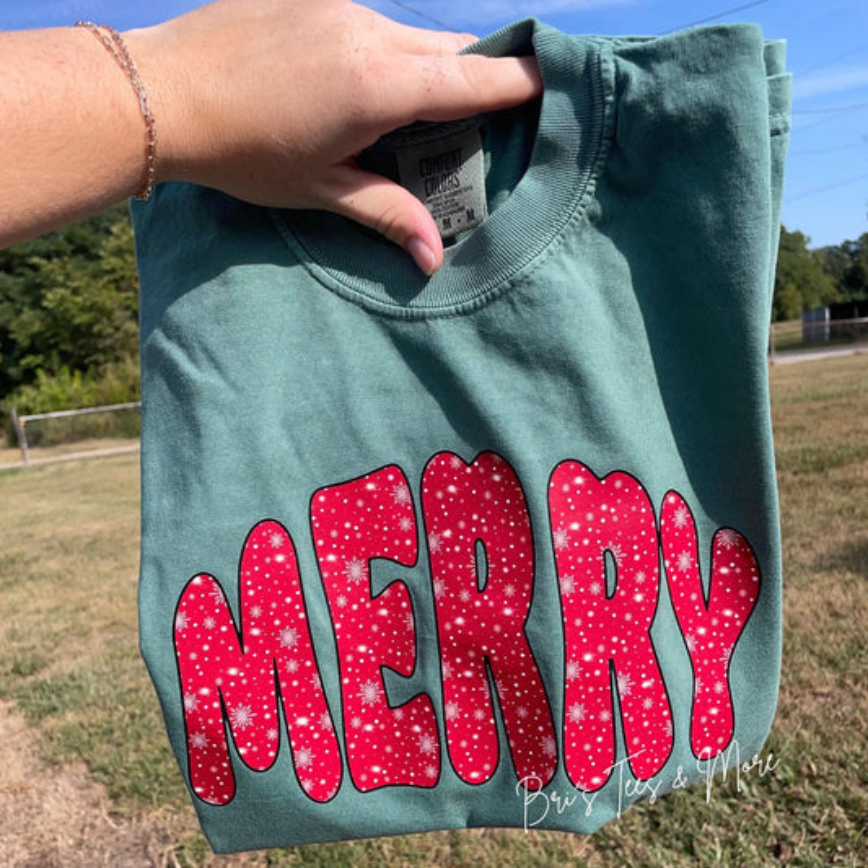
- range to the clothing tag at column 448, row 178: 19.8 inches
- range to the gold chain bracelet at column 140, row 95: 17.7 inches
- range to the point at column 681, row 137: 18.7 inches
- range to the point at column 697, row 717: 20.0 inches
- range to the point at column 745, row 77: 18.4 inches
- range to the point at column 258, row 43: 18.1 inches
